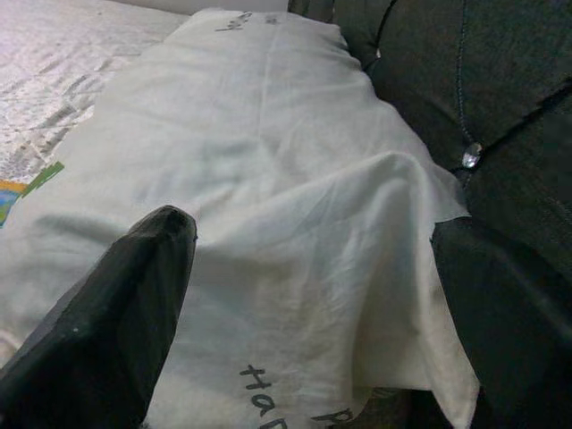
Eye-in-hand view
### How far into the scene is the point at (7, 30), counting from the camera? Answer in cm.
The range from the camera to the point at (7, 30) is 78.5 cm.

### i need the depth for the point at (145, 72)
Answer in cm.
The estimated depth of the point at (145, 72) from the camera is 33.9 cm.

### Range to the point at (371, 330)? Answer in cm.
The depth of the point at (371, 330) is 19.7 cm.

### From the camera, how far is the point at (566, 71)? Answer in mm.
The distance between the lens and the point at (566, 71) is 185 mm.

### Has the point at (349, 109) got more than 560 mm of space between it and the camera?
No.

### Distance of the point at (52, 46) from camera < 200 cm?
Yes.

